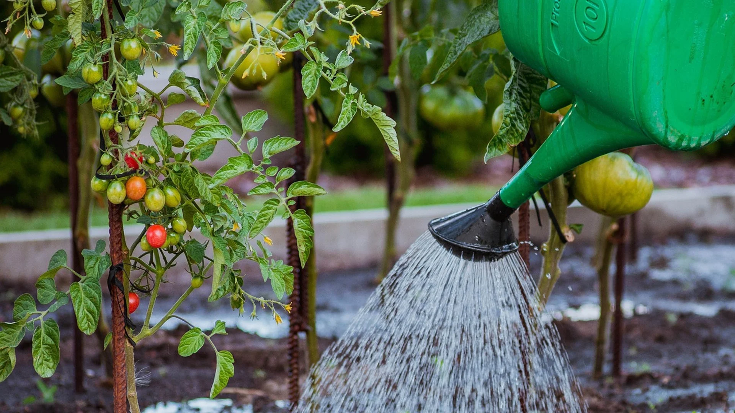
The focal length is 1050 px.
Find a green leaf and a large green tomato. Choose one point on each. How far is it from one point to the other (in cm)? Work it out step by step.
Green leaf: pixel (517, 108), depth ~ 115.7 cm
Large green tomato: pixel (612, 184), depth ~ 122.8 cm
Gap in the image plane ~ 14.6 cm
Depth gap = 122.8 - 115.7 = 7.1 cm
Total distance = sqrt(gap in the image plane**2 + depth gap**2) = sqrt(14.6**2 + 7.1**2) = 16.2 cm
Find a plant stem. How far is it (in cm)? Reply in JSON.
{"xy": [603, 291], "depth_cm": 166.9}
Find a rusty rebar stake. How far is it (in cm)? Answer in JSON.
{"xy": [292, 242], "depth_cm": 137.9}
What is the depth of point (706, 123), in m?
0.972
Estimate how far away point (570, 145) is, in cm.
105.8
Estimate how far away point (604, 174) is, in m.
1.233
